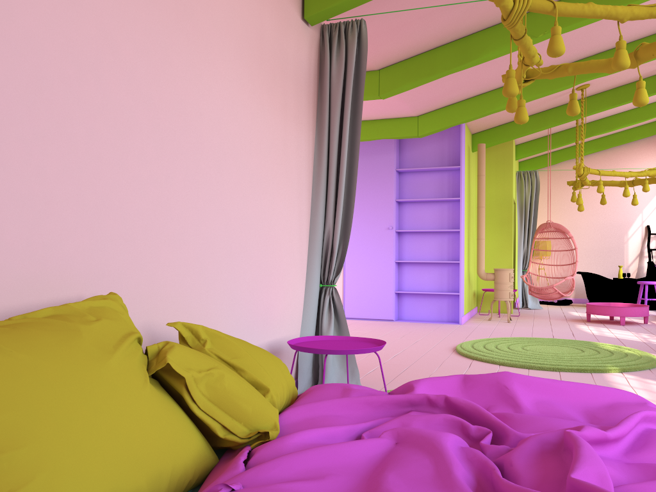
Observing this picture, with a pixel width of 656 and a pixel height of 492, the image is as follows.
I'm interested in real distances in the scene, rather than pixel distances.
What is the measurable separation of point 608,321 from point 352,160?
6.69 m

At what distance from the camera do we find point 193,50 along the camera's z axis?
2.79 metres

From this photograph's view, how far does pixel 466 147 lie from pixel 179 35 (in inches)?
267

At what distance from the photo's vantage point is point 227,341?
7.71 ft

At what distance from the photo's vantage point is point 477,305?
34.2ft

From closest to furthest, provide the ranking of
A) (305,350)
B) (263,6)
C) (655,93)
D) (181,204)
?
1. (181,204)
2. (305,350)
3. (263,6)
4. (655,93)

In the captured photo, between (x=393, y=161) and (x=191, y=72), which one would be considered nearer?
(x=191, y=72)

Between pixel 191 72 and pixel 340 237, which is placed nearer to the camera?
pixel 191 72

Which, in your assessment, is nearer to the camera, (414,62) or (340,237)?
(340,237)

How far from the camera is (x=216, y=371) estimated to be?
1895 millimetres

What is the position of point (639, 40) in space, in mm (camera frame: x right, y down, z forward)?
(3775, -2579, 6895)

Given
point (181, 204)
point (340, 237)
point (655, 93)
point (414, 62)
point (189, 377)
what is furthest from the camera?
point (655, 93)

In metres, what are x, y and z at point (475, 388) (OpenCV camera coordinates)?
(0.59, 0.55, 2.29)

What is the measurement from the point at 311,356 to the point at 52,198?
95.9 inches

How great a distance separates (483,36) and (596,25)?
1.55m

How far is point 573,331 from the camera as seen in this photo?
770 cm

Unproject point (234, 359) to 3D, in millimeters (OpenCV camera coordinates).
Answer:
(-375, 431, 2287)

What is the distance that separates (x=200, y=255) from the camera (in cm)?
285

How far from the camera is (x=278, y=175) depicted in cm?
371

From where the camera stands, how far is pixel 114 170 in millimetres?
2274

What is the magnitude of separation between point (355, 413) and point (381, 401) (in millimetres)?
103

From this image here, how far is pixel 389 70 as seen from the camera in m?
5.89

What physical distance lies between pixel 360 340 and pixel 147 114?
1.94 metres
